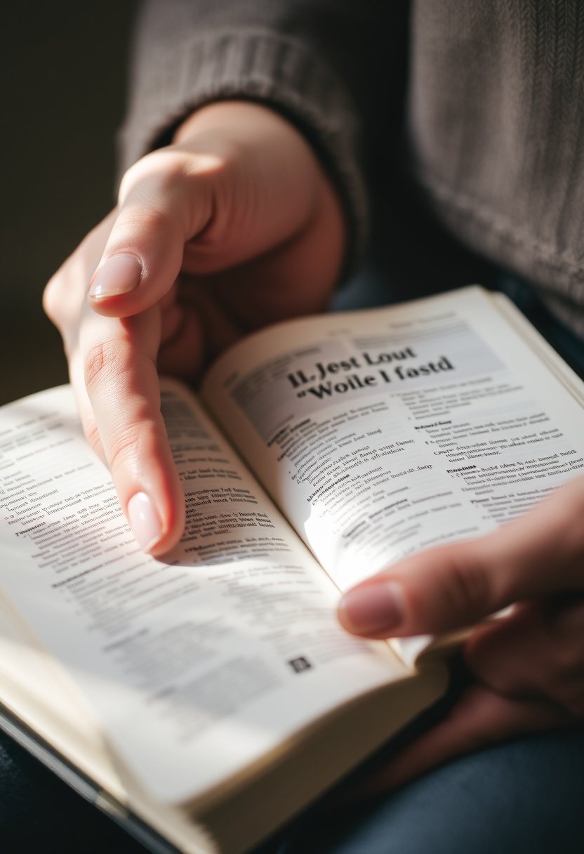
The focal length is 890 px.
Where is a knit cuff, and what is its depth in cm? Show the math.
Location: (256, 82)
Endpoints: (143, 65), (357, 140)
Size in pixels = sqrt((357 - 143)^2 + (140 - 65)^2) = 227 px
Physical size ≈ 7.5 cm
Depth = focal length * physical size / size in pixels = 890 * 7.5 / 227 = 29.4 cm
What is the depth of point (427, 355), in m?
0.245
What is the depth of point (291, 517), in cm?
21.4
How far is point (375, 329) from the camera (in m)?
0.255
